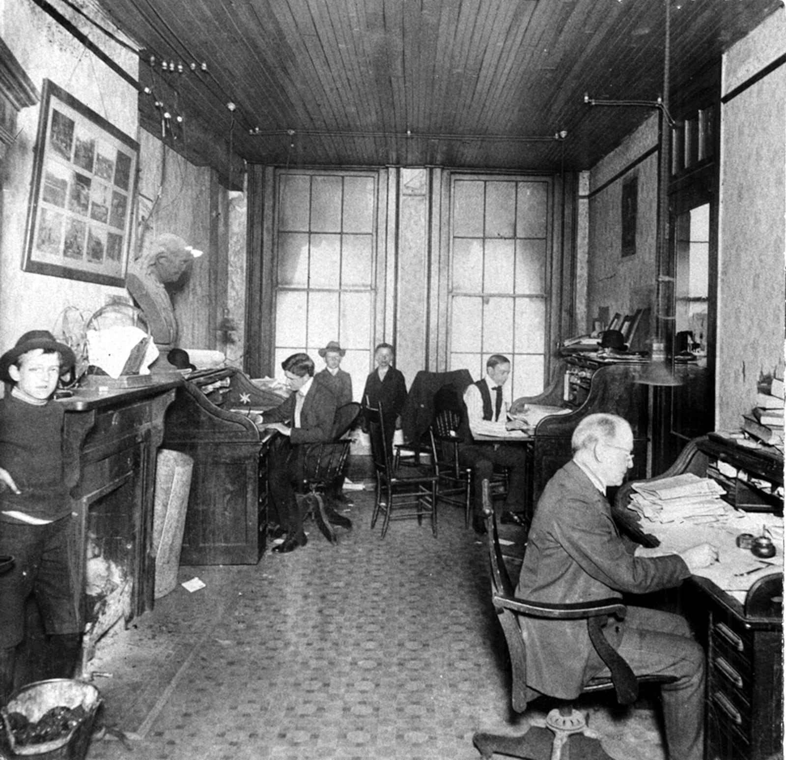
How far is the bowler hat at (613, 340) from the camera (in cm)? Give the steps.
Edges: (599, 345), (627, 345)
Actual span ≈ 23.8 cm
Apparent span = 627 − 599 = 28 px
Focal length ≈ 750 px
Distance = focal length × actual span / apparent span = 750 × 23.8 / 28 = 637.5 cm
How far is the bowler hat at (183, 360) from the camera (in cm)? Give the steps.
Edges: (168, 351), (196, 369)
Actual span ≈ 24.0 cm
Apparent span = √((196 − 168)² + (369 − 351)²) = 33 px
Distance = focal length × actual span / apparent span = 750 × 24.0 / 33 = 545.5 cm
